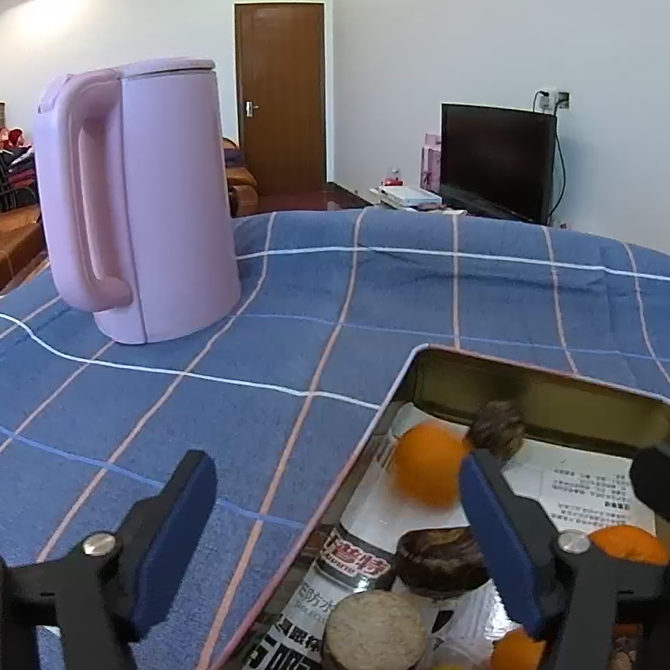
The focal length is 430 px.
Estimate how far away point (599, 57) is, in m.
1.057
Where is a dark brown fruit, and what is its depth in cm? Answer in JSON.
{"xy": [435, 561], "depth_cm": 13.4}
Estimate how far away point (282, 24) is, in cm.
326.9
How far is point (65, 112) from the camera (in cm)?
18.2
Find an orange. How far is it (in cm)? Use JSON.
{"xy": [427, 454], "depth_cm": 18.2}
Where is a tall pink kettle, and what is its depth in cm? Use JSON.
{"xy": [138, 228], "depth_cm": 27.3}
